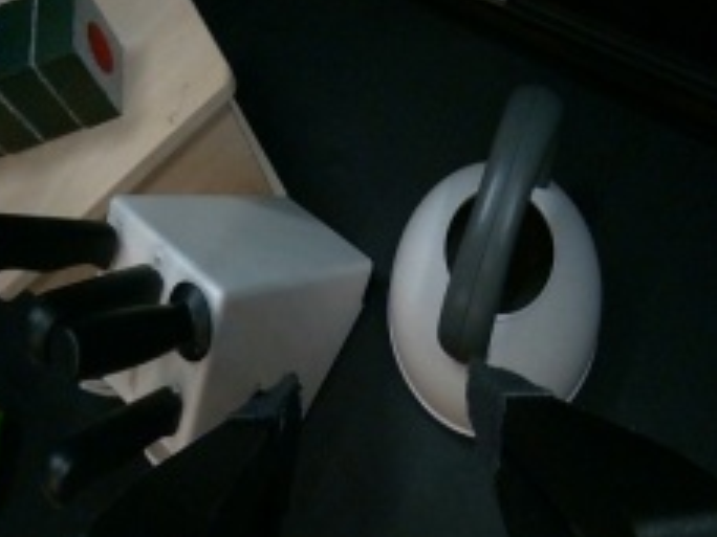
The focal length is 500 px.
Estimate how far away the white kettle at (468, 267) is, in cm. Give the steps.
True span ≈ 10.7 cm
Opposite edges: (391, 286), (590, 239)
Apparent span = sqrt((590 - 391)^2 + (286 - 239)^2) = 204 px
Distance = focal length * true span / apparent span = 500 * 10.7 / 204 = 26.2 cm
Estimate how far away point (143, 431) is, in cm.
19.3
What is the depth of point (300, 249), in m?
0.268
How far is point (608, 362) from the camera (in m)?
0.291
